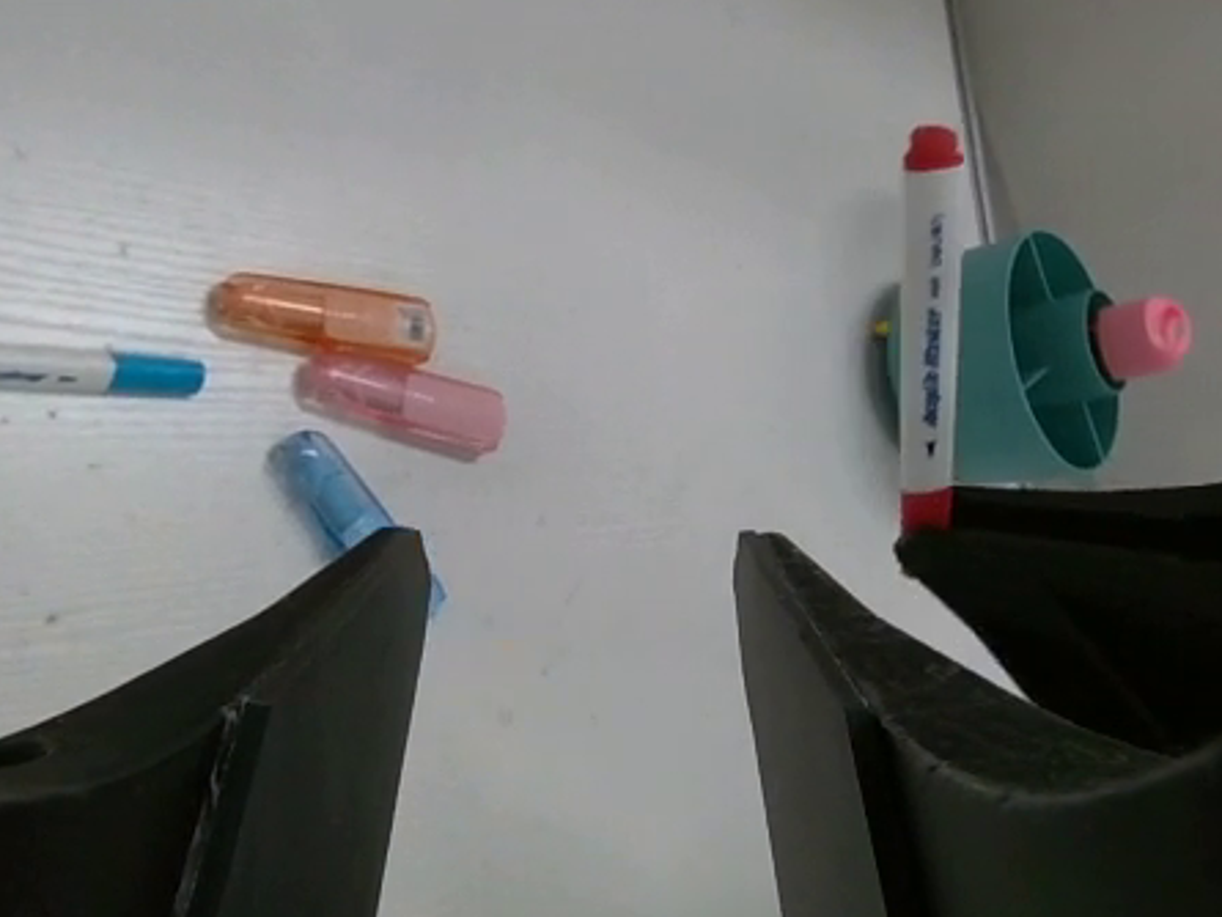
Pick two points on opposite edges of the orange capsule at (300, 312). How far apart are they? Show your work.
Actual span ≈ 8.4 cm
Endpoints: (209, 300), (434, 332)
Span in pixels = √((434 − 209)² + (332 − 300)²) = 227 px
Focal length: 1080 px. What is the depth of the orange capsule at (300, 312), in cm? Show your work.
Depth = focal length × actual span / span in pixels = 1080 × 8.4 / 227 = 40.0 cm
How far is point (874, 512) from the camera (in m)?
0.635
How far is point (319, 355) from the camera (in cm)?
39.3
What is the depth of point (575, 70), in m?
0.519
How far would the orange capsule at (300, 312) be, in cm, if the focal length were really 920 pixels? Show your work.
Depth = focal length × actual span / span in pixels = 920 × 8.4 / 227 = 34.0 cm
